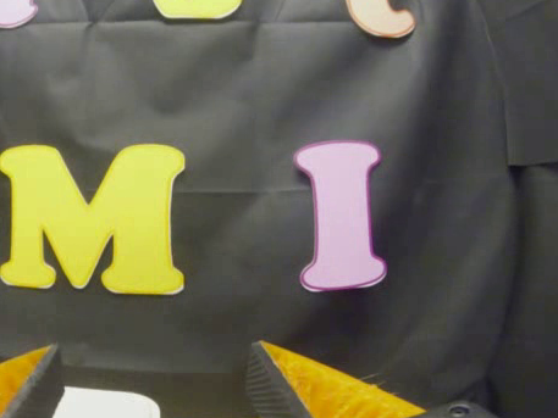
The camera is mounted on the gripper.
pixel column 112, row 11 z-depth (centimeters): 65.1
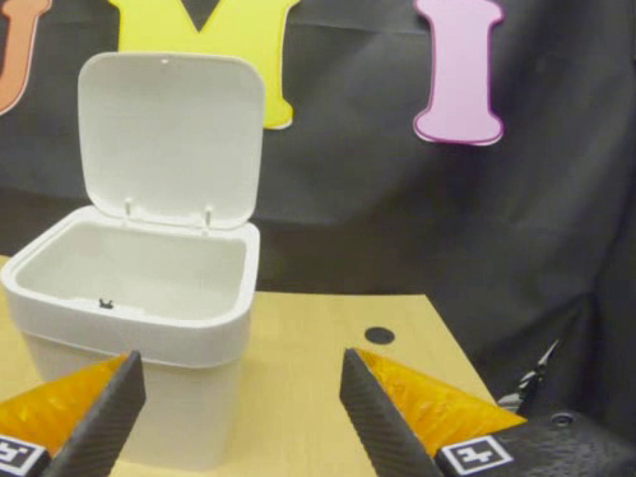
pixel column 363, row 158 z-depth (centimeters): 67.9
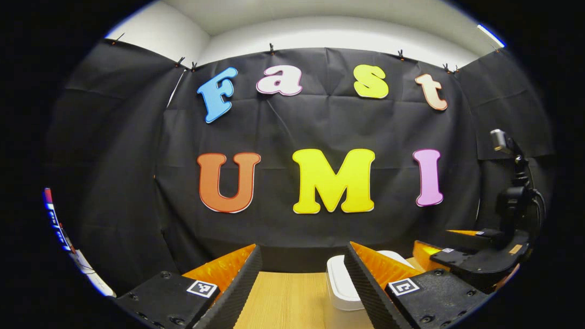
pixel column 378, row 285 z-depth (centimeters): 6.3
